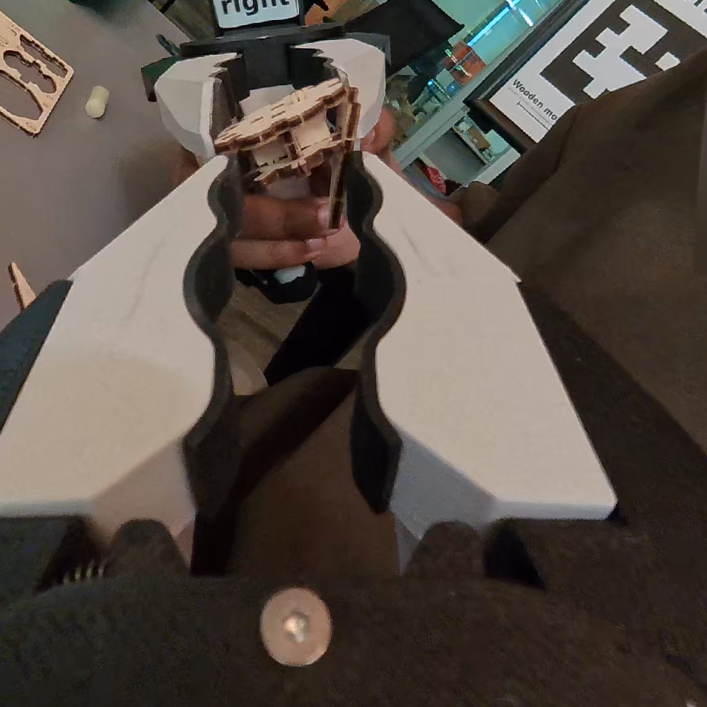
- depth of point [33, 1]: 0.32 m.
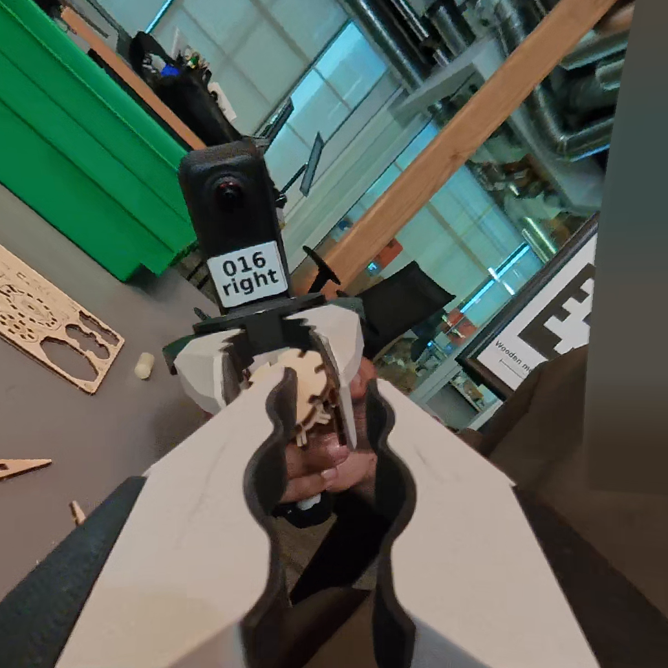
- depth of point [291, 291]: 0.32 m.
